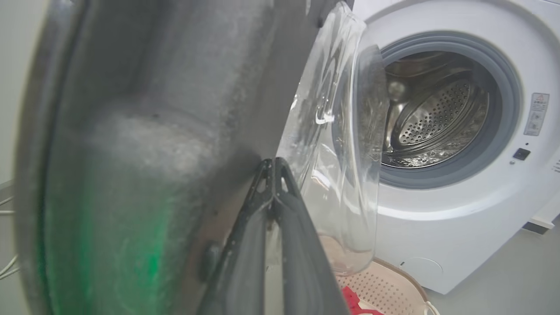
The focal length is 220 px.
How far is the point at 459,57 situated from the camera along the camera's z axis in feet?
1.26

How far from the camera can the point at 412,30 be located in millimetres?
396

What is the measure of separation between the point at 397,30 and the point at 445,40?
0.09 meters

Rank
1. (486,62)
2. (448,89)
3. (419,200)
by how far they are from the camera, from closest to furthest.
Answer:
(486,62) → (419,200) → (448,89)

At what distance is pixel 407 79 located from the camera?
2.450 feet

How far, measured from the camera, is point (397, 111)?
0.80 metres

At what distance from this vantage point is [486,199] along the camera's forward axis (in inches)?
18.27

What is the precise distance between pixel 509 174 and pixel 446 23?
0.34m

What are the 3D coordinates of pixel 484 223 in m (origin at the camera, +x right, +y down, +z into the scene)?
(0.481, 0.168, 0.477)

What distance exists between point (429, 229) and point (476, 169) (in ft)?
0.60

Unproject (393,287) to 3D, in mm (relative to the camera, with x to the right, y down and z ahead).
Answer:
(290, 342, 527)

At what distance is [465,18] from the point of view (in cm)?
35.9

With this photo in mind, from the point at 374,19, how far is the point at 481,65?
0.703 ft

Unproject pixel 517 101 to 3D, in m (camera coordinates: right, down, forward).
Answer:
(0.450, -0.094, 0.377)

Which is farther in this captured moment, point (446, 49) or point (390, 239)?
point (390, 239)

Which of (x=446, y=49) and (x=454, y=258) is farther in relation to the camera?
(x=454, y=258)

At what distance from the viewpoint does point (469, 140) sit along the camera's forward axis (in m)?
0.47

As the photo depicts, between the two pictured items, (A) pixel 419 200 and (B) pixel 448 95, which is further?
(B) pixel 448 95

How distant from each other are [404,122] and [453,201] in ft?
1.25

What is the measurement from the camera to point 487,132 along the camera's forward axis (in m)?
0.43

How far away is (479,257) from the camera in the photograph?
20.45 inches

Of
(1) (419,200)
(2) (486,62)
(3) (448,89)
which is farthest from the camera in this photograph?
(3) (448,89)

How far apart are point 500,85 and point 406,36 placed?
7.67 inches
